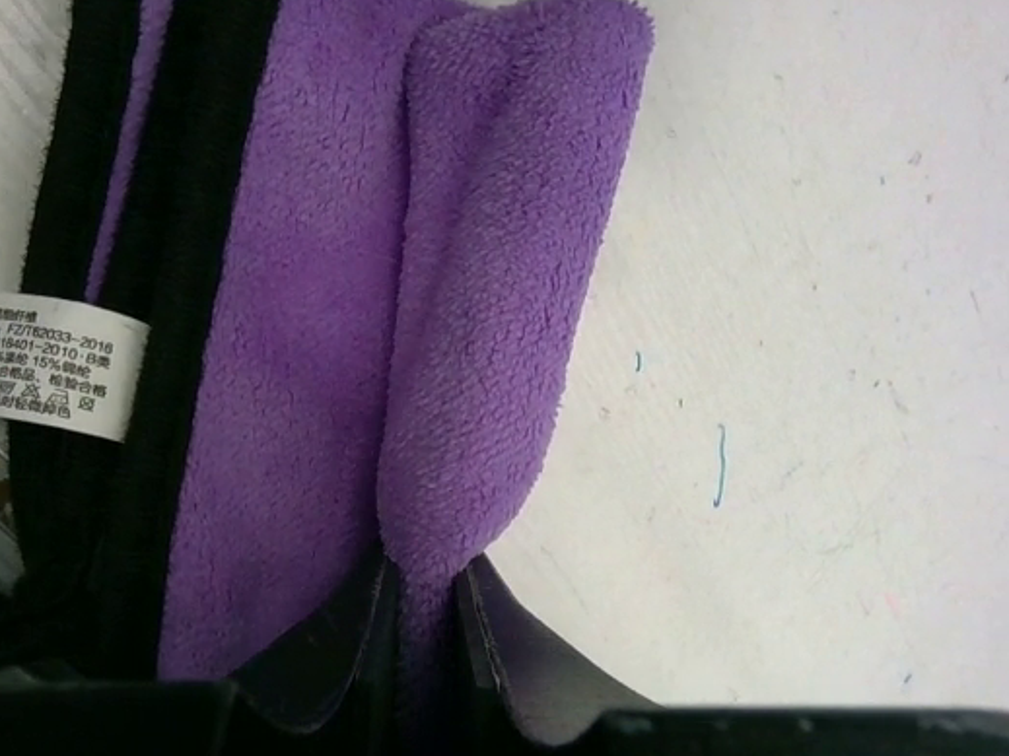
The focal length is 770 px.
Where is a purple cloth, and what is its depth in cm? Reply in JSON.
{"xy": [438, 146], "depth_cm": 13.8}
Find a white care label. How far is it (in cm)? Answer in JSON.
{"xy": [18, 358], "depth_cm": 12.6}
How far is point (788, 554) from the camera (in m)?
0.24
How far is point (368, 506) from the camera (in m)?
0.15
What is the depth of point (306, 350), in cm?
14.4
